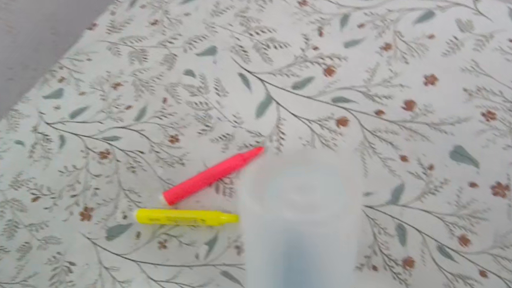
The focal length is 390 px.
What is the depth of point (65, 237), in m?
0.439
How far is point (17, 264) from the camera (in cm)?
43.4
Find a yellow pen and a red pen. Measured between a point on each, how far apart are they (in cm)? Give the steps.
Yellow pen: at (209, 218), depth ≈ 40.3 cm
Red pen: at (182, 186), depth ≈ 42.4 cm
Difference across the image ≈ 4.7 cm
Depth difference = 42.4 - 40.3 = 2.1 cm
Distance = sqrt(difference across the image^2 + depth difference^2) = sqrt(4.7^2 + 2.1^2) = 5.1 cm
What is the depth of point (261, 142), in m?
0.445
